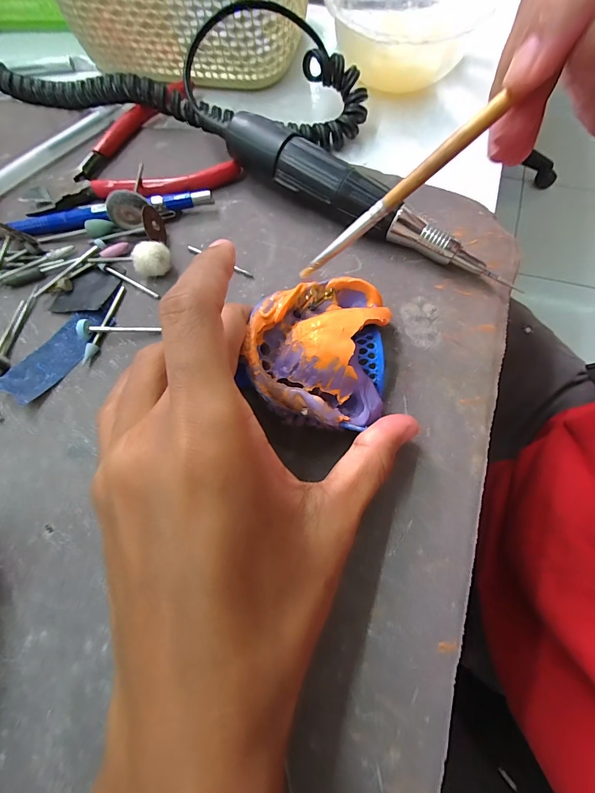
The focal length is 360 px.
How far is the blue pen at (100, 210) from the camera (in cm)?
20.5
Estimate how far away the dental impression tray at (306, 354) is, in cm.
15.8
